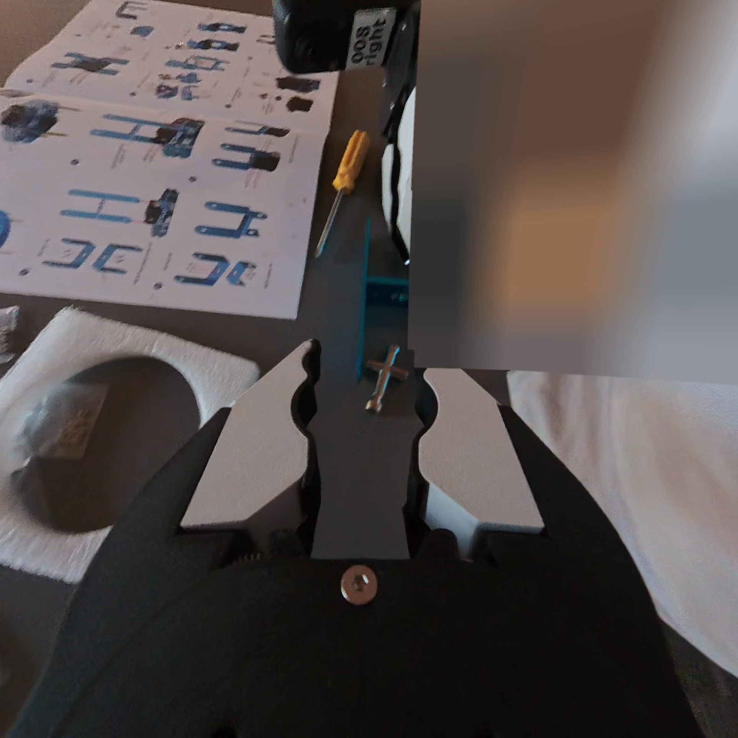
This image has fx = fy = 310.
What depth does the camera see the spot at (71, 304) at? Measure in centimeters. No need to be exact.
The spot at (71, 304) sits about 20 cm away.
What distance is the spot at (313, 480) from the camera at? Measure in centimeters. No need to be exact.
Roughly 7 cm.
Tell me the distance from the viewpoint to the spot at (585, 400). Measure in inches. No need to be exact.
About 8 in from the camera.
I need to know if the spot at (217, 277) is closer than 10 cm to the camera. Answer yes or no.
no
